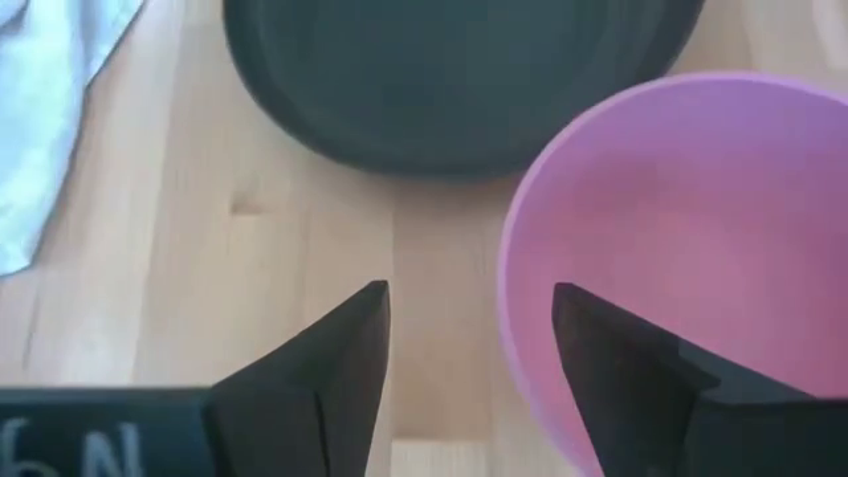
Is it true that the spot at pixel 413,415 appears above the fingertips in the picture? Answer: No.
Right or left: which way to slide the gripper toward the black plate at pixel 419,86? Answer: My answer: left.
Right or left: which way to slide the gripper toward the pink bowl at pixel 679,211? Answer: My answer: right.
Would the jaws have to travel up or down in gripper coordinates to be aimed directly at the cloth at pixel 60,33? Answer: To aim directly at the cloth at pixel 60,33, the end effector must shift, in its own frame, up.
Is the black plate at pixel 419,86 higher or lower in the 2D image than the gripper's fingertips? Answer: The black plate at pixel 419,86 is higher in the 2D image.
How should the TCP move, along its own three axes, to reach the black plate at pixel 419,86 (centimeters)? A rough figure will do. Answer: Shift 1cm to the left, 5cm up and 16cm forward.
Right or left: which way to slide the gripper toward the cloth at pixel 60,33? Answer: My answer: left.
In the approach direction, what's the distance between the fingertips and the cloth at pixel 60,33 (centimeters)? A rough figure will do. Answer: It's 20cm.
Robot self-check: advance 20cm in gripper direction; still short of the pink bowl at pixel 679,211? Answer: No
